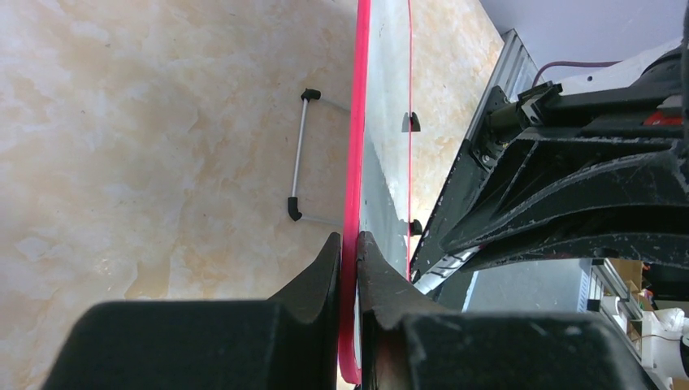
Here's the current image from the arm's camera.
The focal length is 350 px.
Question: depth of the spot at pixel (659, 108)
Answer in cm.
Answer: 13.0 centimetres.

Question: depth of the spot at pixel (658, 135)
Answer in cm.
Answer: 12.3 centimetres.

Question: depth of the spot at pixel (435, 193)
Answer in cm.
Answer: 53.2 centimetres.

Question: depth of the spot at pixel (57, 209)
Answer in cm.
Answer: 25.6 centimetres.

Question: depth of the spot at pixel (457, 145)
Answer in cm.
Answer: 58.9 centimetres.

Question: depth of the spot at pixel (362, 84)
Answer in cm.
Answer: 15.7 centimetres.

